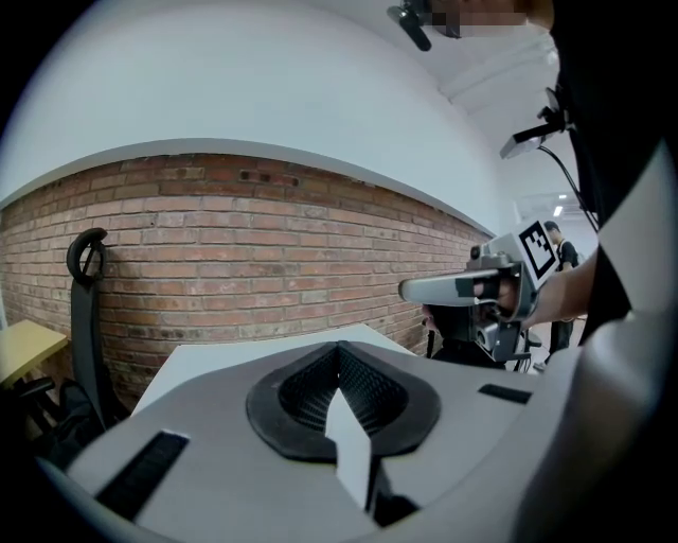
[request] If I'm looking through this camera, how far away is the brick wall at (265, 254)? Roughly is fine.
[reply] around 52 cm
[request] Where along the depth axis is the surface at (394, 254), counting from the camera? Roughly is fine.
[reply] around 81 cm
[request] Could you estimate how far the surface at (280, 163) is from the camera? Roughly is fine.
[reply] around 51 cm
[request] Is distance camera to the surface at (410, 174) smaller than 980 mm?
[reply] yes
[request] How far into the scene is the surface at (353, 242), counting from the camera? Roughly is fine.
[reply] around 68 cm
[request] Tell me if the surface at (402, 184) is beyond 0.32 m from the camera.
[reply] yes
